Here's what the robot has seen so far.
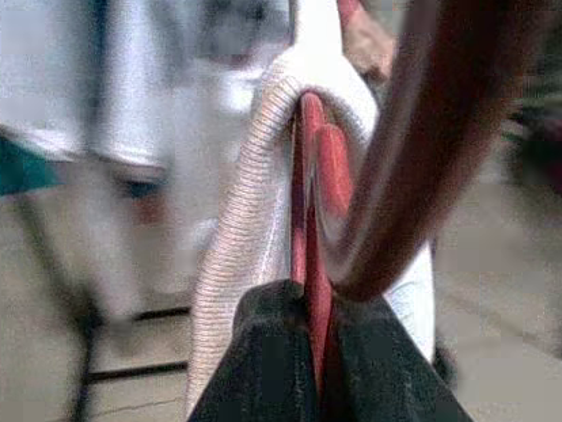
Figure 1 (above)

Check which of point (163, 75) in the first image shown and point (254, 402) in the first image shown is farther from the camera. point (163, 75) in the first image shown
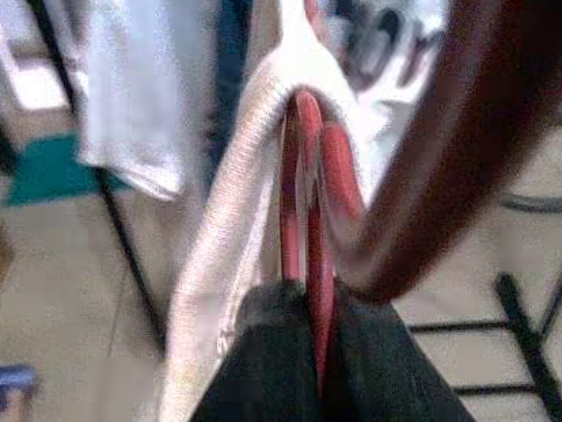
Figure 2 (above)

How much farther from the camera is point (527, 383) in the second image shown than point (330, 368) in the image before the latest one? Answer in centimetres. 85.0 cm
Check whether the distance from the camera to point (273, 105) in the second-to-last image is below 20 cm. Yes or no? yes
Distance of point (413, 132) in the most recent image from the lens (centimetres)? 6.3 cm
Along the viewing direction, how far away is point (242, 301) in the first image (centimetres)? 8.6 cm
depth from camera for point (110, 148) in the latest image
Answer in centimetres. 52.7 cm
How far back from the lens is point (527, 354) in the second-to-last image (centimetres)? 98.3 cm
